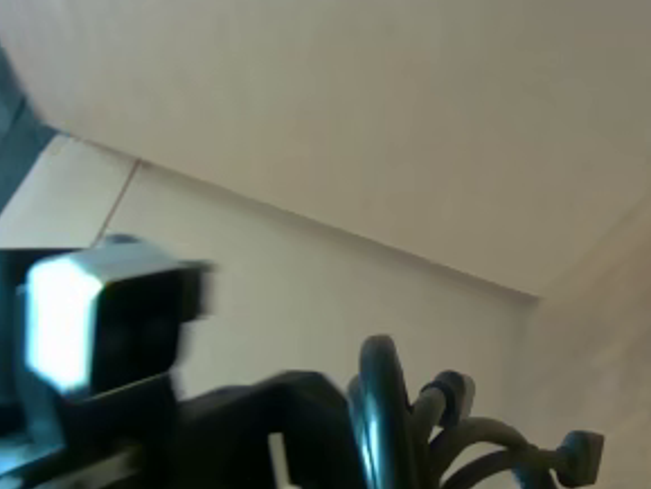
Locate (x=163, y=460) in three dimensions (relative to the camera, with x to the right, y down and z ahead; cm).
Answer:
(-5.7, 7.7, 26.5)

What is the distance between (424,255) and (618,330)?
425mm

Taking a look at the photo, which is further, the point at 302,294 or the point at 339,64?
the point at 302,294

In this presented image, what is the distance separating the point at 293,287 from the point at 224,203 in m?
0.19

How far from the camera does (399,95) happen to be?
776 mm

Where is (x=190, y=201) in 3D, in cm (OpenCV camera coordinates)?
(-21.4, -6.7, 123.7)

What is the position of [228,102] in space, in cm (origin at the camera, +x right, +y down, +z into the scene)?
(-11.2, -16.9, 92.1)

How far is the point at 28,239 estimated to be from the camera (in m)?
1.22

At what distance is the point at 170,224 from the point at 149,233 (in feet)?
0.11

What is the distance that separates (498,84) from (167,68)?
1.319 feet

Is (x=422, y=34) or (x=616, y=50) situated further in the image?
(x=422, y=34)

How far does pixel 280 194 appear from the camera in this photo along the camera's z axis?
1110 mm

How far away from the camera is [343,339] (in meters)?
1.13

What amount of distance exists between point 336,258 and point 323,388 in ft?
2.94

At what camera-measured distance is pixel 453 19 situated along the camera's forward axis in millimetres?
649

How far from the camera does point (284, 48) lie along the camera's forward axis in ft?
2.56

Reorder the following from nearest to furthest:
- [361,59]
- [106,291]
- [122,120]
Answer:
[106,291] → [361,59] → [122,120]

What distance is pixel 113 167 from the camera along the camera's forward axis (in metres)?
1.27

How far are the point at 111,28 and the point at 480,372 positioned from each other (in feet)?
2.25

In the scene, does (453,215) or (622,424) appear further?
(453,215)

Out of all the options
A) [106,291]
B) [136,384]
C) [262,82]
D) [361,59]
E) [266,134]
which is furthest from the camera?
[266,134]

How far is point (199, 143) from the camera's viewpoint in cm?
105.3

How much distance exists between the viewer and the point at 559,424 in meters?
0.81
